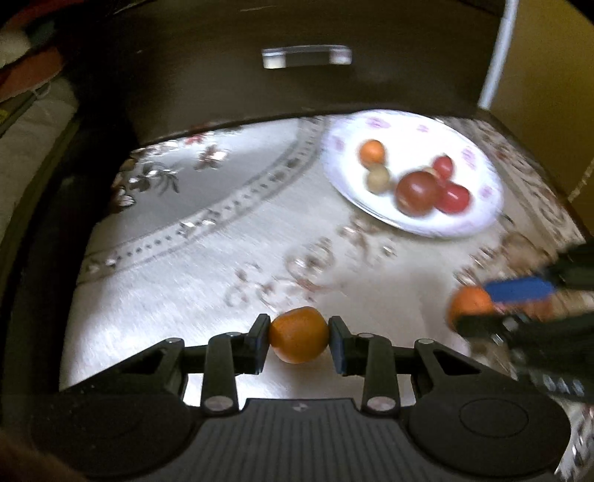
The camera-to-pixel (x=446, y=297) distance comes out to 19.3 cm.
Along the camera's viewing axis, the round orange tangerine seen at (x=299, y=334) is 12.9 cm out.
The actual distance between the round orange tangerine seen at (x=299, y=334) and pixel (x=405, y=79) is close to 33.2 cm.
